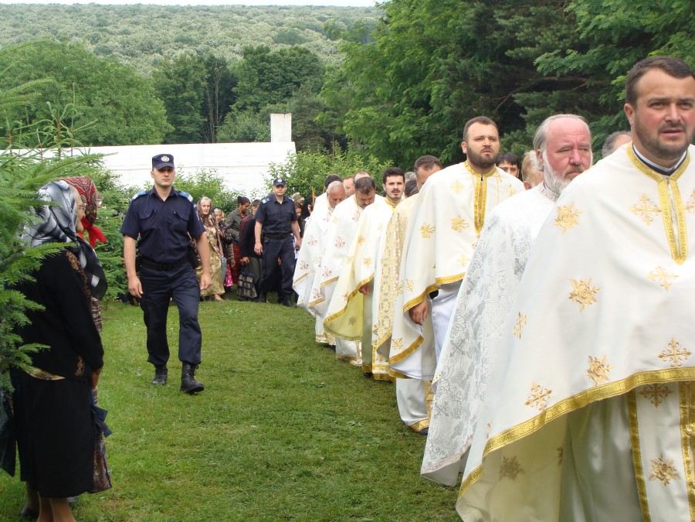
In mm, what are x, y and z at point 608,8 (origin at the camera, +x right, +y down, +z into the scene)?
(5463, -5261, 19297)

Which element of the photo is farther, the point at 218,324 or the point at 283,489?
the point at 218,324

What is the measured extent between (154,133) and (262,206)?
54.1 metres

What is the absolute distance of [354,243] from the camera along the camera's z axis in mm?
10305

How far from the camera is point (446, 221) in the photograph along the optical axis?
6.66 m

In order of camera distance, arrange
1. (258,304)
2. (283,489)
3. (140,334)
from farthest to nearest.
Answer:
(258,304), (140,334), (283,489)

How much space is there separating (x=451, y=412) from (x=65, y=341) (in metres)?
2.06

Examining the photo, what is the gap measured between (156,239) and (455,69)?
20.7 m

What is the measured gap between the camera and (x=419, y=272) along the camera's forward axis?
261 inches

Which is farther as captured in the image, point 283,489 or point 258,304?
point 258,304

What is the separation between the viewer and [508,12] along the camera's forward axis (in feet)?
86.1

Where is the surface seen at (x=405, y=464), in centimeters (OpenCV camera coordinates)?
(41, 145, 658)

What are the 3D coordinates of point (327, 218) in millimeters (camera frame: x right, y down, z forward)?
(-298, -619, 13453)

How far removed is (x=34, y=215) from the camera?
436 centimetres

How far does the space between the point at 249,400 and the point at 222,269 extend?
9737mm

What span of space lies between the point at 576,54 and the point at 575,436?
19627 millimetres

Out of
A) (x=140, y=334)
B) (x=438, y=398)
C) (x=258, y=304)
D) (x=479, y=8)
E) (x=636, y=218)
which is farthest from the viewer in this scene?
(x=479, y=8)

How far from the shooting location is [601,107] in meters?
23.0

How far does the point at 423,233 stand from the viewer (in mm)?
6707

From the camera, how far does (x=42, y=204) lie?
4.28 metres

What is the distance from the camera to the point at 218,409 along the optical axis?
27.0 feet

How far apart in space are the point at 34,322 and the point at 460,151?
25.7 meters

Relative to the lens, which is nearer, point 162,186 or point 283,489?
point 283,489
